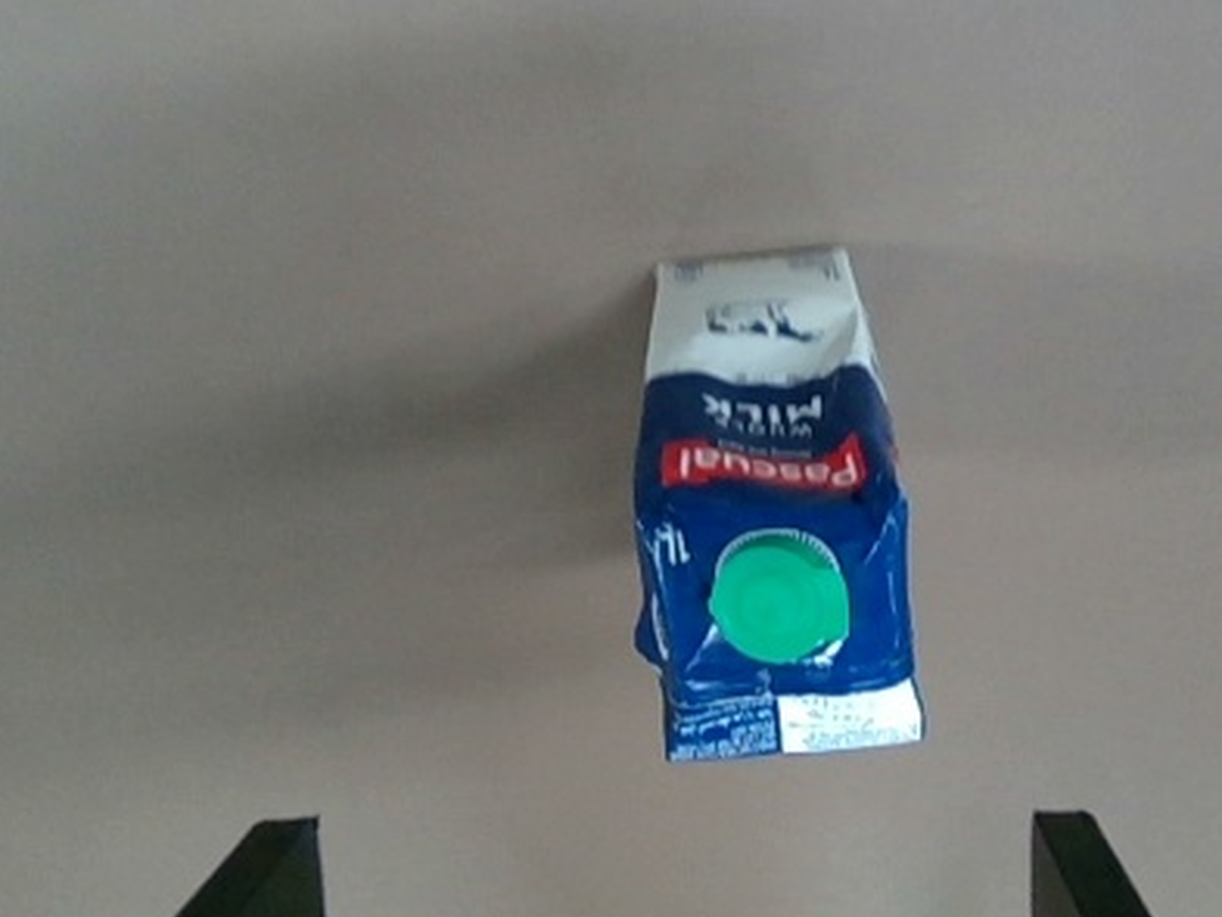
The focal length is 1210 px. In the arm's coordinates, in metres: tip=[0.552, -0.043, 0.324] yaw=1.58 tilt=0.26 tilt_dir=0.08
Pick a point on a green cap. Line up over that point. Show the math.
Green cap: at (782, 607)
Spot straight below the gripper: (703, 240)
Error right in the image ≈ 0.021 m
Error up in the image ≈ -0.041 m
Image right, in the arm's axes = (cos(yaw), sin(yaw)) = (cos(1.58), sin(1.58)) = (-0.009, 1.000)
Image up, in the arm's axes = (-sin(yaw), cos(yaw)) = (-1.000, -0.009)
Move = error right × image right + error up × image up = 0.021 × (-0.009, 1.000) + (-0.041) × (-1.000, -0.009) = (0.041, 0.021) m
Target = tip + move = (0.552, -0.043) + (0.041, 0.021) = (0.593, -0.022) m
Distance to move = √(0.041² + 0.021²) = 0.046 m
Lined up before moving (within 0.02 m)? 0.046 ≥ 0.02, so no
